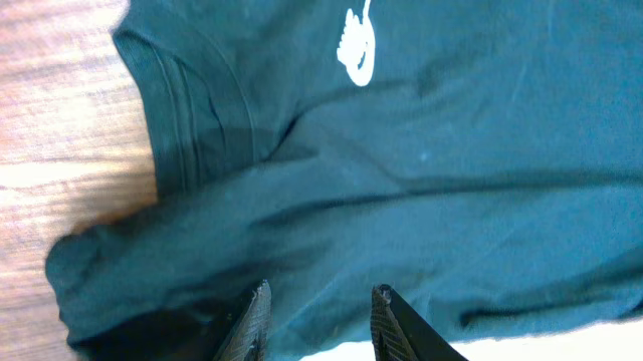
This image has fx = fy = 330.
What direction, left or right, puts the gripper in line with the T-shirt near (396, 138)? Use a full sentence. To reach the T-shirt near (396, 138), the hand has to go right.
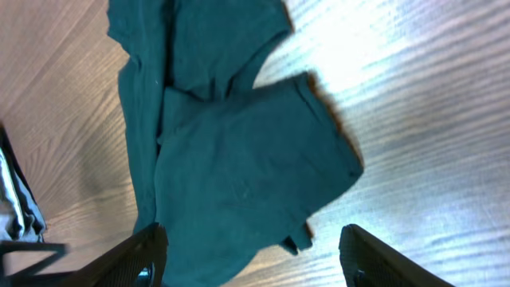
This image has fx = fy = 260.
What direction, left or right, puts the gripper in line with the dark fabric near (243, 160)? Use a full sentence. To reach the dark fabric near (243, 160), the hand has to go left.
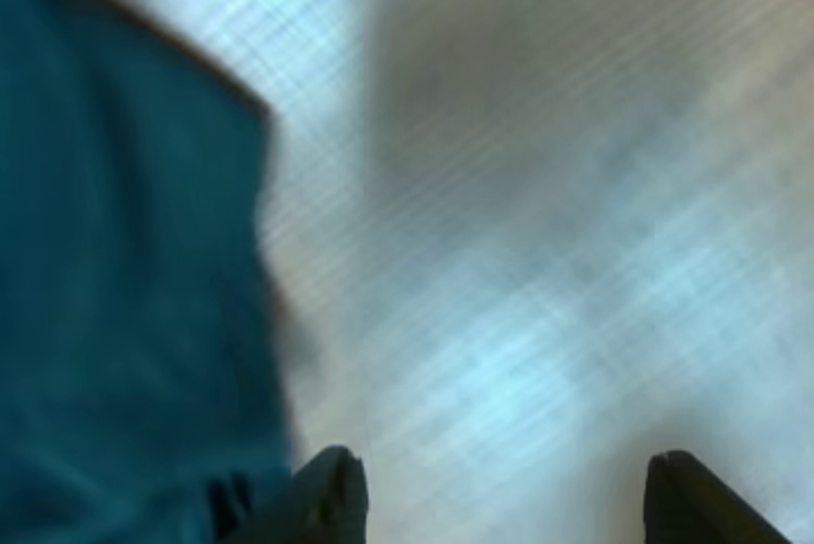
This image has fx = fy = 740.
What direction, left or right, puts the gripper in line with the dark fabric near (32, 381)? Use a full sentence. To reach the dark fabric near (32, 381), the hand has to go left.
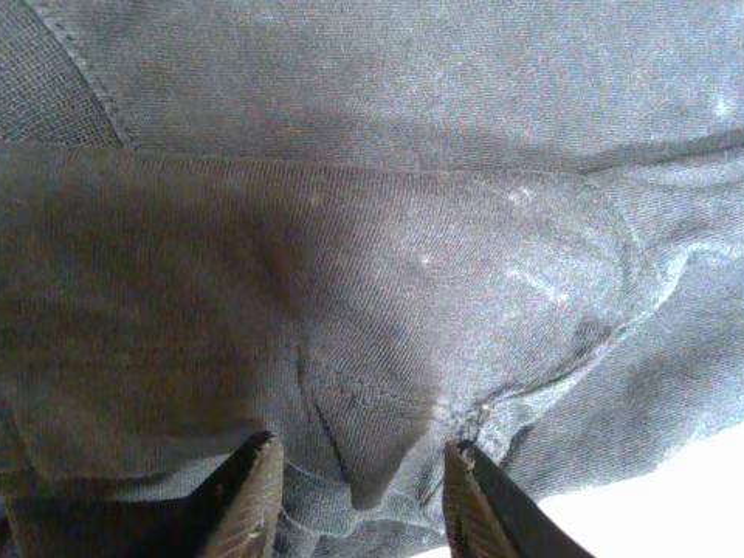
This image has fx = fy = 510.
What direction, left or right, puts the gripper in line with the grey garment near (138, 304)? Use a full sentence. To reach the grey garment near (138, 304), the hand has to go left.
